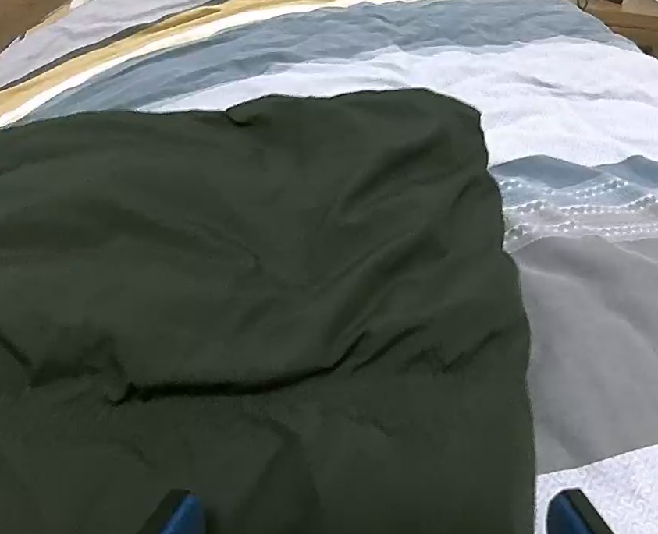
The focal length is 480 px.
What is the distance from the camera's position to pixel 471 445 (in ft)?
0.414

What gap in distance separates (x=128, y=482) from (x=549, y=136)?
43.2cm

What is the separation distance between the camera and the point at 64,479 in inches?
4.56

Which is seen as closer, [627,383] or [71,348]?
[71,348]

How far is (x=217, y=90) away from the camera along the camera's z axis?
0.615 m

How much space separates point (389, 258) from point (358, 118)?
3.69 inches

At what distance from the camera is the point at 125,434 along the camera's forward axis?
12.9 cm

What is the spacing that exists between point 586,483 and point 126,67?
0.965 metres

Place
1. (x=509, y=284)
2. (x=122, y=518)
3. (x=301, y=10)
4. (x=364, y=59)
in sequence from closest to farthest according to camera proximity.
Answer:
(x=122, y=518)
(x=509, y=284)
(x=364, y=59)
(x=301, y=10)

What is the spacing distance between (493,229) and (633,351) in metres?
0.131

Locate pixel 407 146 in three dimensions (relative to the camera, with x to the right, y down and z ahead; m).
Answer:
(0.035, -0.056, 0.215)

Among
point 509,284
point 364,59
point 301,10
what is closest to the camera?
point 509,284

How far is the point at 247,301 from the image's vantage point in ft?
0.536

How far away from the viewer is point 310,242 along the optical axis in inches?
7.26

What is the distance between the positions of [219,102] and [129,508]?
549 mm

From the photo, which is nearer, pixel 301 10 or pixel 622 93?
pixel 622 93

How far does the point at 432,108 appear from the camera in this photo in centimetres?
24.2

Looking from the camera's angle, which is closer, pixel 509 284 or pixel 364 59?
pixel 509 284

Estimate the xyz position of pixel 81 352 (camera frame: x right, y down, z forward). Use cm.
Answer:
(-8.5, 2.5, 14.6)

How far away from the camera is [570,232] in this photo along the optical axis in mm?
304

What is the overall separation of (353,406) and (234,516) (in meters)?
0.049

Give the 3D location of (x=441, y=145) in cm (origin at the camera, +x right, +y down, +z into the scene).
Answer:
(5.2, -6.0, 22.1)

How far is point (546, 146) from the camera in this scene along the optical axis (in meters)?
0.396
